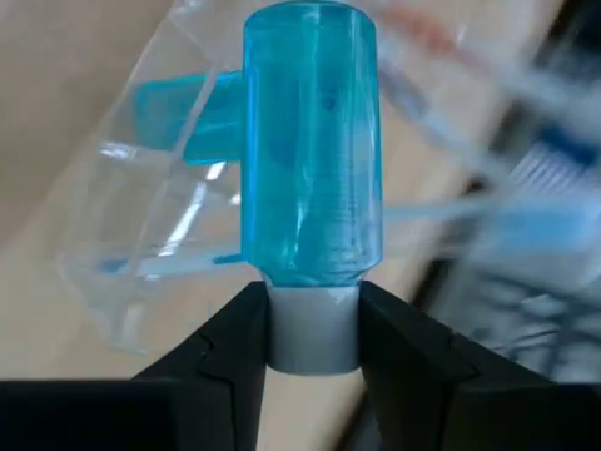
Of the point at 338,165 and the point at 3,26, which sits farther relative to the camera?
the point at 3,26

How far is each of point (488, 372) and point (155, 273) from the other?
0.563 ft

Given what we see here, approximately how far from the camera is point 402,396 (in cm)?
7.5

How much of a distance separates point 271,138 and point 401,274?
0.283m

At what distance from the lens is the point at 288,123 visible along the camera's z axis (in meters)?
0.091

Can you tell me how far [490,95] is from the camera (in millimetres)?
389

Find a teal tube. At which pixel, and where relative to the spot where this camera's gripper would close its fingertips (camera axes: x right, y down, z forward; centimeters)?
[311,143], offset (0.0, -3.7, -2.0)

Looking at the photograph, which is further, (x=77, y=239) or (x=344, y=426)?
(x=344, y=426)

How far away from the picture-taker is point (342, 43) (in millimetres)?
92

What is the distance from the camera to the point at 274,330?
0.293ft

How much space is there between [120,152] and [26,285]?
0.227 ft

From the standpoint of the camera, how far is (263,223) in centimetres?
9.1

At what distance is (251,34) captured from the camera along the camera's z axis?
9.9cm

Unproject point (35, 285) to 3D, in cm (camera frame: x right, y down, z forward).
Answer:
(-11.3, 2.5, 16.4)

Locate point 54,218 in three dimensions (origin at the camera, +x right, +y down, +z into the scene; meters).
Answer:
(-0.104, -0.003, 0.164)

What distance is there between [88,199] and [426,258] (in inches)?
11.46

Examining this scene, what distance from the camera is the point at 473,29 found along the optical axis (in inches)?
13.69

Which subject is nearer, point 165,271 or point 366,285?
point 366,285
